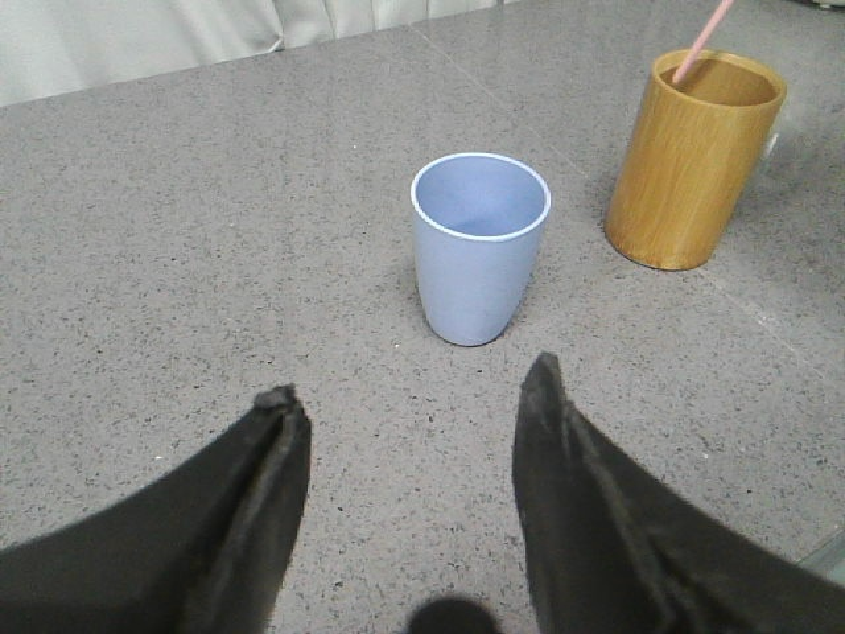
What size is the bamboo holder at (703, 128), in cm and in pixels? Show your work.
Real span ~ 15.0 cm
Edge pixels: (661, 268), (726, 53)
Span in pixels = sqrt((726 - 661)**2 + (268 - 53)**2) = 225 px
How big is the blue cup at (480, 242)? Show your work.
Real span ~ 11.8 cm
Edge pixels: (480, 153), (480, 344)
Span in pixels = 344 - 153 = 191 px
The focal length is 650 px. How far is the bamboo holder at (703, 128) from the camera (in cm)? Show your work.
Distance from the camera = focal length * real span / span in pixels = 650 * 15.0 / 225 = 43.3 cm
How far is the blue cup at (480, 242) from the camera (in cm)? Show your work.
Distance from the camera = focal length * real span / span in pixels = 650 * 11.8 / 191 = 40.2 cm
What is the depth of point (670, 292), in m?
0.46
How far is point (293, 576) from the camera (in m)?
0.32
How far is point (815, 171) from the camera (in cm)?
57.1
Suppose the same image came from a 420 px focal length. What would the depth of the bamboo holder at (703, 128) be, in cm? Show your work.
Distance from the camera = focal length * real span / span in pixels = 420 * 15.0 / 225 = 28.0 cm
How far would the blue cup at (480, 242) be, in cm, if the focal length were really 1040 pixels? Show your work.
Distance from the camera = focal length * real span / span in pixels = 1040 * 11.8 / 191 = 64.3 cm
